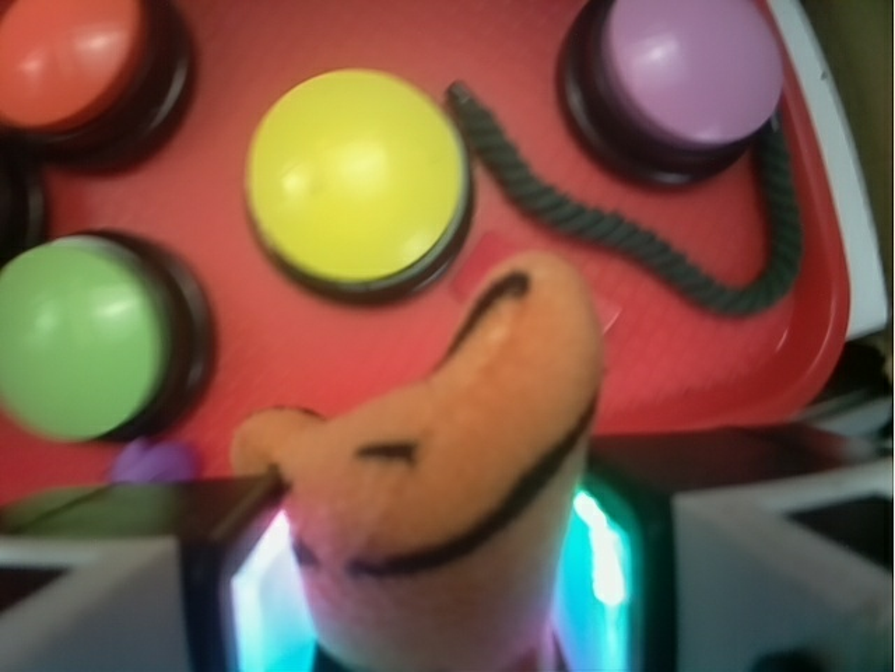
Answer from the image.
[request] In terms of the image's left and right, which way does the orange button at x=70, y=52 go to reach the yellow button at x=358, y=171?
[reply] right
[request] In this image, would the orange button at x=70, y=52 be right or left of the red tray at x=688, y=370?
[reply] left
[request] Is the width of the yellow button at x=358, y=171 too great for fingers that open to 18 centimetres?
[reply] No
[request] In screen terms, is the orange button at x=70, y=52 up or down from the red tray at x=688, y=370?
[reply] up
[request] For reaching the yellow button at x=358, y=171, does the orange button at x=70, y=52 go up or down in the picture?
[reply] down
